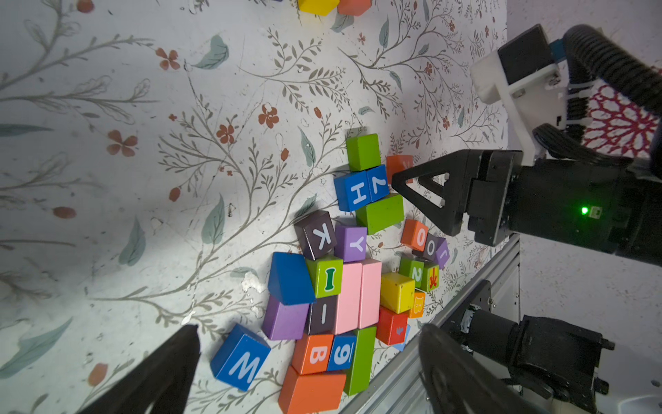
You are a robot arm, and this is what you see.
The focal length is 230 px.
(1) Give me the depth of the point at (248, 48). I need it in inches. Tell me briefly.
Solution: The scene depth at the point at (248, 48) is 6.8 inches.
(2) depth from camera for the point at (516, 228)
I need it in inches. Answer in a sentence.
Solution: From where the picture was taken, the point at (516, 228) is about 7.1 inches away.
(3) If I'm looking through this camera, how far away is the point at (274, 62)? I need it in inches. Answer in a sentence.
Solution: The distance between the camera and the point at (274, 62) comes out to 7.3 inches.
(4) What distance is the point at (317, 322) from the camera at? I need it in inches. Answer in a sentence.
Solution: Looking through the camera, the point at (317, 322) is about 7.8 inches away.
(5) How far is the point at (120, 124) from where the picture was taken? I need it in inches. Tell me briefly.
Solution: The point at (120, 124) is at a depth of 5.2 inches.
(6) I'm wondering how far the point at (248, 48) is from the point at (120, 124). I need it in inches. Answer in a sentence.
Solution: The 3D distance between the point at (120, 124) and the point at (248, 48) comes to 3.9 inches.
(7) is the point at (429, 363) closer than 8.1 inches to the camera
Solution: Yes.
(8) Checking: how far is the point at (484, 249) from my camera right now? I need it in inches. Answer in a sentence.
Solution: In camera coordinates, the point at (484, 249) has a depth of 17.4 inches.
